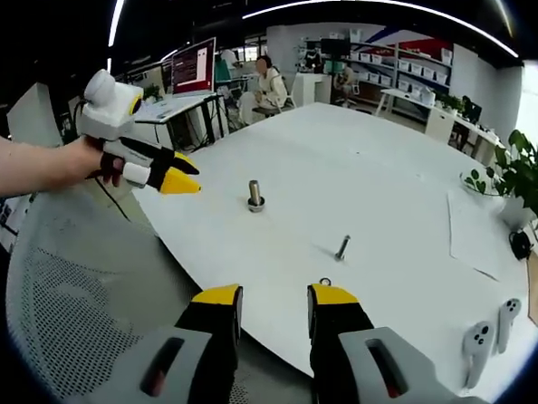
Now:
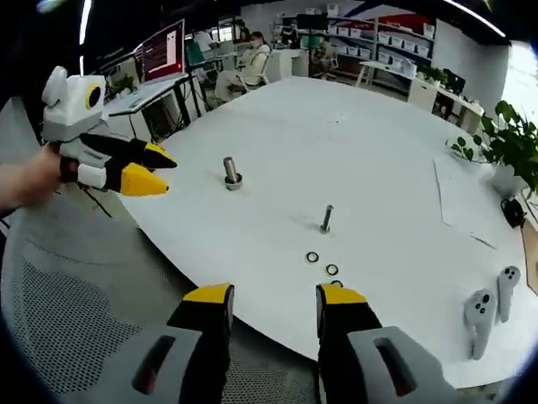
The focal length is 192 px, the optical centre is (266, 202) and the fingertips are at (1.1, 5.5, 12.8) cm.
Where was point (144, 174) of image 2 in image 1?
[182, 177]
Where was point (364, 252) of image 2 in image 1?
[375, 281]
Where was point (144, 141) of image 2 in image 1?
[172, 151]
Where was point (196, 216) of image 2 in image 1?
[218, 234]
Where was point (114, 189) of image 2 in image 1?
[155, 187]
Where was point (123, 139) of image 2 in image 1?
[154, 146]
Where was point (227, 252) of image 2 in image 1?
[245, 271]
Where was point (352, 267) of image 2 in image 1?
[363, 295]
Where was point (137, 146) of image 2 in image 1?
[168, 154]
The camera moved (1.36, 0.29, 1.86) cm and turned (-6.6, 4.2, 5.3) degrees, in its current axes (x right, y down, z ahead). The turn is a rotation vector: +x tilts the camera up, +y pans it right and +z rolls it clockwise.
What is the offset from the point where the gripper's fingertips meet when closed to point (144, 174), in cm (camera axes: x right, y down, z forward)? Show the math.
In image 1: (182, 177)
Lens distortion: too large to triangulate
Estimated depth ≈ 15.2 cm
Right of the camera ≈ -11.5 cm
Down from the camera ≈ -2.7 cm
From the fingertips = (right, down, depth) − fingertips = (-11.5, -2.7, 15.2) − (1.1, 5.5, 12.8) = (-12.6, -8.2, 2.4) cm
Would closing now pinch that exact spot? no
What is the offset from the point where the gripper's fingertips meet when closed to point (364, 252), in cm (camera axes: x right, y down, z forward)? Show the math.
In image 1: (375, 281)
Lens distortion: too large to triangulate
Estimated depth ≈ 26.5 cm
Right of the camera ≈ 15.3 cm
Down from the camera ≈ 7.8 cm
From the fingertips = (right, down, depth) − fingertips = (15.3, 7.8, 26.5) − (1.1, 5.5, 12.8) = (14.2, 2.3, 13.7) cm
Would closing now pinch that exact spot? no
